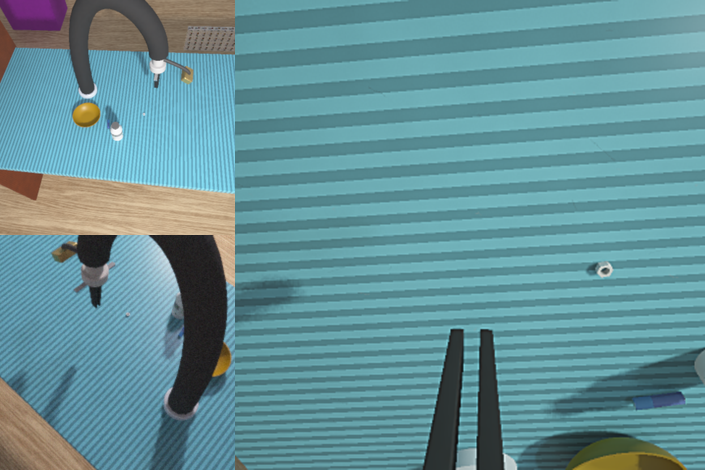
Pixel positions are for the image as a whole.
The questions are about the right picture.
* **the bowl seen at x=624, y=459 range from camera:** 37 cm
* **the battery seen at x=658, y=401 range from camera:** 30 cm
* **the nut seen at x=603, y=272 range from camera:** 24 cm
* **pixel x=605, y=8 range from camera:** 16 cm
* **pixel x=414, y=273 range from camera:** 25 cm
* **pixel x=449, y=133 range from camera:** 19 cm
